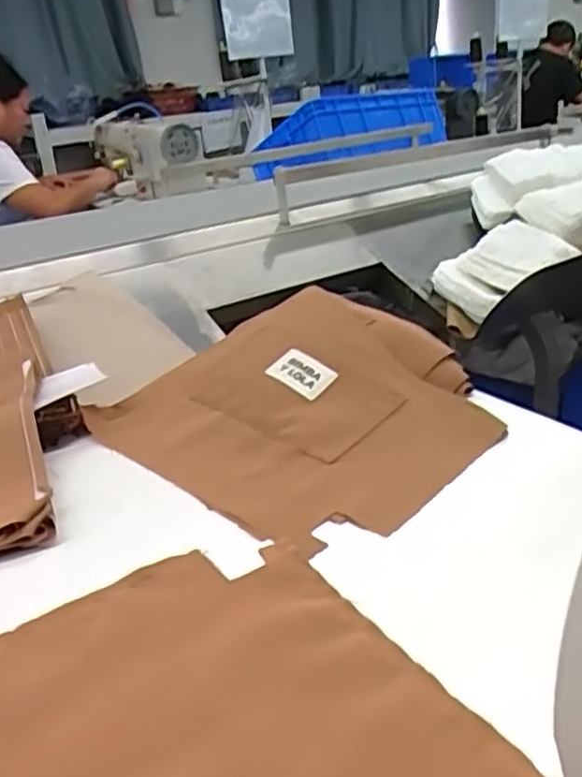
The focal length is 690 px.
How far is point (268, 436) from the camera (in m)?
0.615
